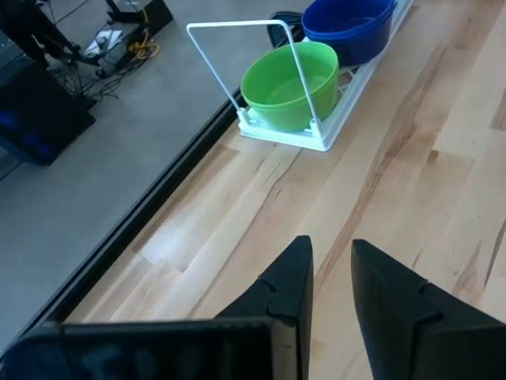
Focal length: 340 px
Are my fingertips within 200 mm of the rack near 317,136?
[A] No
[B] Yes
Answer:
[A] No
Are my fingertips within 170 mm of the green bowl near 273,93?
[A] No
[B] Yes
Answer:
[A] No
